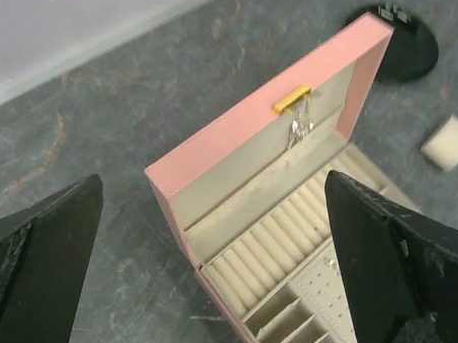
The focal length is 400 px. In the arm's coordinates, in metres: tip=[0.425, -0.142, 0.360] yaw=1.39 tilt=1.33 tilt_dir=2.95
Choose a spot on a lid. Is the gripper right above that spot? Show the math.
Lid: pixel (198, 174)
Going straight down, the gripper lands at: (207, 271)
Offset right in the image ≈ -0.007 m
Offset up in the image ≈ 0.041 m
Image right, in the arm's axes = (cos(yaw), sin(yaw)) = (cos(1.39), sin(1.39)) = (0.180, 0.984)
Image up, in the arm's axes = (-sin(yaw), cos(yaw)) = (-0.984, 0.180)
Move = offset right · image right + offset up · image up = -0.007 · (0.180, 0.984) + 0.041 · (-0.984, 0.180) = (-0.042, 0.000) m
Target = tip + move = (0.425, -0.142) + (-0.042, 0.000) = (0.383, -0.142) m
Length of the move = √((-0.042)² + 0.000²) = 0.042 m
Lined up (within 0.02 m)? 0.042 ≥ 0.02, so no
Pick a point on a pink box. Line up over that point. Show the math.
Pink box: pixel (239, 189)
Going straight down, the gripper lands at: (207, 271)
Offset right in the image ≈ 0.030 m
Offset up in the image ≈ 0.070 m
Image right, in the arm's axes = (cos(yaw), sin(yaw)) = (cos(1.39), sin(1.39)) = (0.180, 0.984)
Image up, in the arm's axes = (-sin(yaw), cos(yaw)) = (-0.984, 0.180)
Move = offset right · image right + offset up · image up = 0.030 · (0.180, 0.984) + 0.070 · (-0.984, 0.180) = (-0.063, 0.042) m
Target = tip + move = (0.425, -0.142) + (-0.063, 0.042) = (0.362, -0.100) m
Length of the move = √((-0.063)² + 0.042²) = 0.076 m
Lined up to begin with (within 0.02 m)? 0.076 ≥ 0.02, so no
